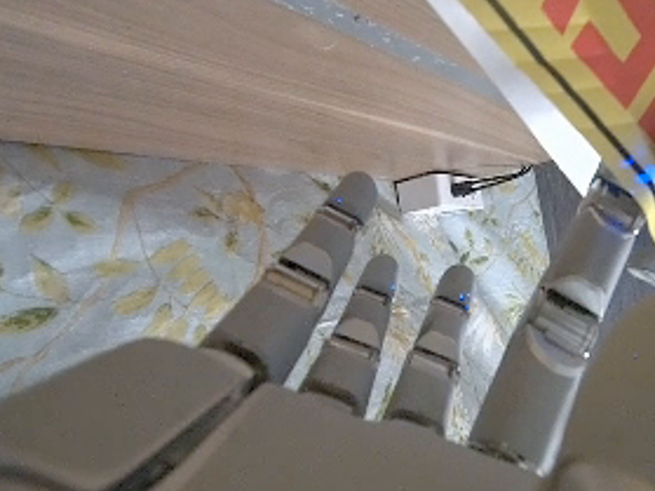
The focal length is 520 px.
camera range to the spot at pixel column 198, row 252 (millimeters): 484
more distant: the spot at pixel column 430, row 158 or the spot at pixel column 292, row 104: spot at pixel column 430, row 158
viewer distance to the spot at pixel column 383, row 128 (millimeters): 504
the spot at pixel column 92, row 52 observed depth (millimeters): 315
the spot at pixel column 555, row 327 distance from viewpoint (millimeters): 115
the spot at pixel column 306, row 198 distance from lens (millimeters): 617
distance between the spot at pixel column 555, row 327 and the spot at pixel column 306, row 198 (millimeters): 511
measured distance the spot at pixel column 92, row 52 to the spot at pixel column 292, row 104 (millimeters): 138
